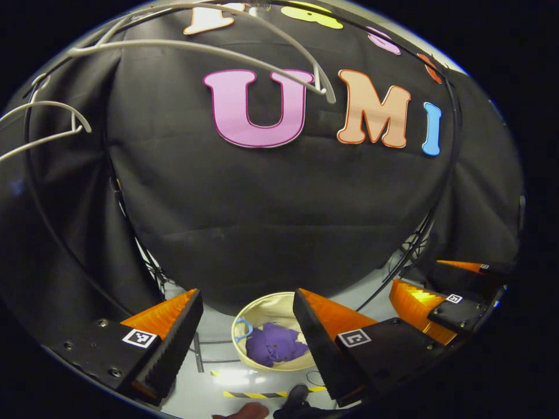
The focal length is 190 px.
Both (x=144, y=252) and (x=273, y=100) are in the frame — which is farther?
(x=144, y=252)

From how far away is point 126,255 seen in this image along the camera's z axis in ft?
1.576

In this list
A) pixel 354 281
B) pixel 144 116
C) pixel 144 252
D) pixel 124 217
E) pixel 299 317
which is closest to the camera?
pixel 299 317

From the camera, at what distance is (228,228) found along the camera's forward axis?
60.3cm

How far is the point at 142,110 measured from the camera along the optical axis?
35.9cm

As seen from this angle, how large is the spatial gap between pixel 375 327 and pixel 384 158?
601 mm

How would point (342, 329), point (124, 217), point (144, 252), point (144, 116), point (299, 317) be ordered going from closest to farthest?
1. point (342, 329)
2. point (299, 317)
3. point (144, 116)
4. point (124, 217)
5. point (144, 252)

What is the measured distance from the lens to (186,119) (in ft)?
1.366

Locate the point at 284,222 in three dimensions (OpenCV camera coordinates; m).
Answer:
(0.017, 0.050, 0.628)

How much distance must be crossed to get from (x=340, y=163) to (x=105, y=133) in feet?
2.487

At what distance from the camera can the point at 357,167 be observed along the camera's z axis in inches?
21.51

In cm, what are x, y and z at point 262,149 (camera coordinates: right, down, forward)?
(-4.4, -19.3, 49.9)

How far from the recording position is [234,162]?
1.663ft

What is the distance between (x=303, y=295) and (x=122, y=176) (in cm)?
63.3

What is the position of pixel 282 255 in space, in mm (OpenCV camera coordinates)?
(14, 198, 694)

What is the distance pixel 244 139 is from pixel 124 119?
1.283 feet

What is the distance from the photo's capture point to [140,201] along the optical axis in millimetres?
491

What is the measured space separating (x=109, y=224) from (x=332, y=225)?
79.1 cm

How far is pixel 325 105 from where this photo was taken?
1.417 feet

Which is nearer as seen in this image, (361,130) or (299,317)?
(299,317)

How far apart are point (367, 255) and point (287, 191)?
0.515 metres

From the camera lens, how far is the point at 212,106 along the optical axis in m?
0.412

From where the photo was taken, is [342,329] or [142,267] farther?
[142,267]
